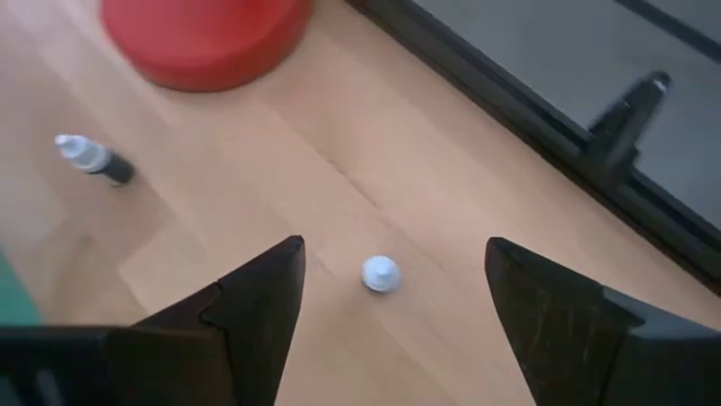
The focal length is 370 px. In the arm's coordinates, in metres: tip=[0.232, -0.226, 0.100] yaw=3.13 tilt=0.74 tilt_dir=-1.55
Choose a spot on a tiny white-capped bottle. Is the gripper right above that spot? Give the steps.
Tiny white-capped bottle: at (379, 272)
Going straight down, the gripper lands at: (383, 307)
Error right in the image ~ -0.002 m
Error up in the image ~ 0.015 m
Image right, in the arm's axes = (cos(yaw), sin(yaw)) = (cos(3.13), sin(3.13)) = (-1.000, 0.012)
Image up, in the arm's axes = (-sin(yaw), cos(yaw)) = (-0.012, -1.000)
Move = error right * image right + error up * image up = -0.002 * (-1.000, 0.012) + 0.015 * (-0.012, -1.000) = (0.002, -0.015) m
Goal = tip + move = (0.232, -0.226) + (0.002, -0.015) = (0.234, -0.241) m
Length of the move = sqrt(0.002**2 + (-0.015)**2) = 0.015 m
Lined up (within 0.02 m)? 0.015 < 0.02, so yes
